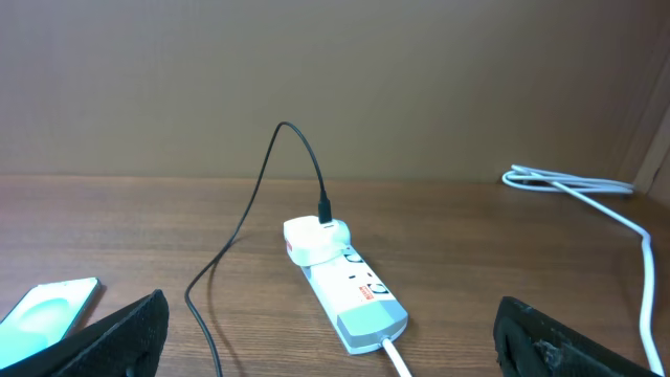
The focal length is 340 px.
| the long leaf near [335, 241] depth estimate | not in view |
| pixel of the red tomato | not in frame |
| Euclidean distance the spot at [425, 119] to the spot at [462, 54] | 11.8 cm |
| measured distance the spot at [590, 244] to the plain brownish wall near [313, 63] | 48.6 cm |
